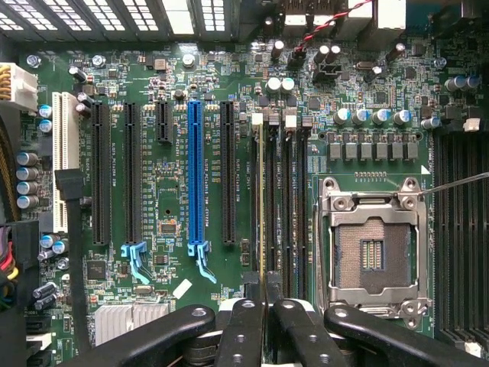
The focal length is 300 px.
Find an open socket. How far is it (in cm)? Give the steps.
Pixel: (373, 248)
Opposite edges: (329, 255), (427, 249)
Apparent size = √((427 - 329)² + (255 - 249)²) = 98 px
True size ≈ 6.9 cm
Distance = focal length × true size / apparent size = 300 × 6.9 / 98 = 21.1 cm
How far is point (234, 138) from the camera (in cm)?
20.0
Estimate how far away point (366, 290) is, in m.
0.200
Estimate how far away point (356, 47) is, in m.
0.204
